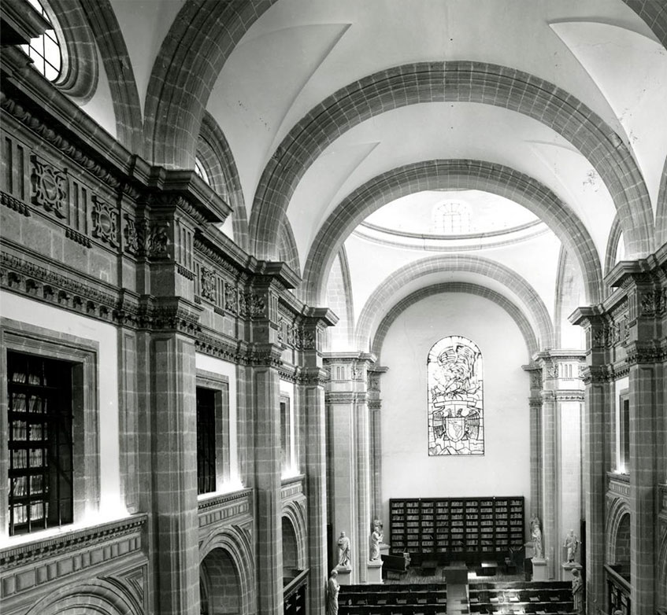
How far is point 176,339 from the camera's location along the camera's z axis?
11.4 meters

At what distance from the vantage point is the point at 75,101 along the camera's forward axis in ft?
32.7

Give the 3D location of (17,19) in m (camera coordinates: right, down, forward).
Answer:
(-2.56, -2.34, 6.88)

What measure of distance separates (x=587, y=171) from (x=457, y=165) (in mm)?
3888

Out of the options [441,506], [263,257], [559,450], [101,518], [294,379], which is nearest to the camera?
[101,518]

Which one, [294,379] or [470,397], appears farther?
[470,397]

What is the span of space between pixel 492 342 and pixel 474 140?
17878 mm

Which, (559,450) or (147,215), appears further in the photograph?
(559,450)

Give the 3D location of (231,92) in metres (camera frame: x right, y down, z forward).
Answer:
(-1.76, -3.69, 14.57)

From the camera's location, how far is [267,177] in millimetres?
16953

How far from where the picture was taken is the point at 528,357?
37.1m

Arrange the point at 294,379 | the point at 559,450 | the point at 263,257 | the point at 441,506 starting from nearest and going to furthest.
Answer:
the point at 263,257 < the point at 294,379 < the point at 559,450 < the point at 441,506

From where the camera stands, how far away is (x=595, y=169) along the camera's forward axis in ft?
56.6

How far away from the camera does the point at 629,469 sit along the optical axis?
18469 millimetres

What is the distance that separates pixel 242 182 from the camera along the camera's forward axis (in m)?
16.3

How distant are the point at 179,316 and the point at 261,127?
579cm

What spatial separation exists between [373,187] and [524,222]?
33.9ft

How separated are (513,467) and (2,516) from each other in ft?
102

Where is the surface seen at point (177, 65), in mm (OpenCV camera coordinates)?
(-2120, -3293, 11555)

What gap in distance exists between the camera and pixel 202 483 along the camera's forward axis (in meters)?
14.5

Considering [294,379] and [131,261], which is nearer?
[131,261]

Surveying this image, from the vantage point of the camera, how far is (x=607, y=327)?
20938 millimetres

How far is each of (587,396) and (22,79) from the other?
1708cm
